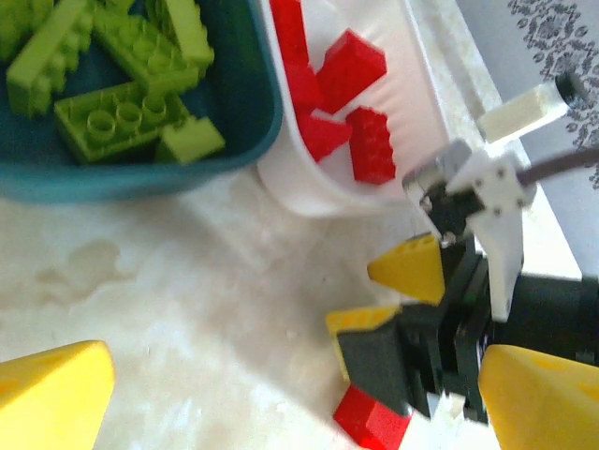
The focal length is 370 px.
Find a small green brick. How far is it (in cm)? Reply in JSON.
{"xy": [192, 141], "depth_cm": 20.6}
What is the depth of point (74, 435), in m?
0.080
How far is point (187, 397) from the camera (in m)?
0.199
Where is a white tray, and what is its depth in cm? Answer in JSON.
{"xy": [311, 187], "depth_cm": 22.0}
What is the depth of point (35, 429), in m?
0.068
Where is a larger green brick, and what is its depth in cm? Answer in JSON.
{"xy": [109, 126], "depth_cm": 19.4}
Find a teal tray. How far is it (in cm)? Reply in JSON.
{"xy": [238, 94], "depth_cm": 23.5}
